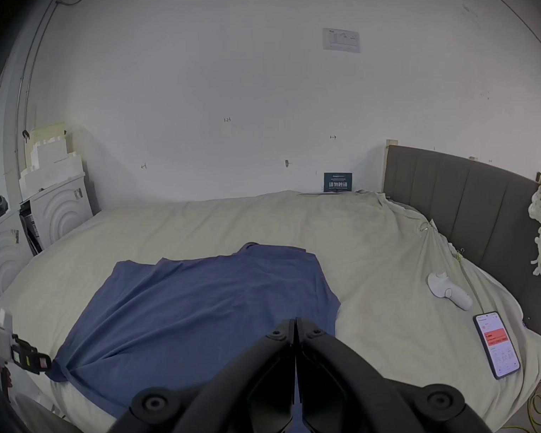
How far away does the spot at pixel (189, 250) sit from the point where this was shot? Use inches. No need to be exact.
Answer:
24
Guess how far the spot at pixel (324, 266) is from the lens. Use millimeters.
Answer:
489
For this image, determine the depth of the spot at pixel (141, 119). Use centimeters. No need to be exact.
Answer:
110
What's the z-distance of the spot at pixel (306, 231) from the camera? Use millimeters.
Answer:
670
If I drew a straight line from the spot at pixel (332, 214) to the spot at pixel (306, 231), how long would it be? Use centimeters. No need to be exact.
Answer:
19
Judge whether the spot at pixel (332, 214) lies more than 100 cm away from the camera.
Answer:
no
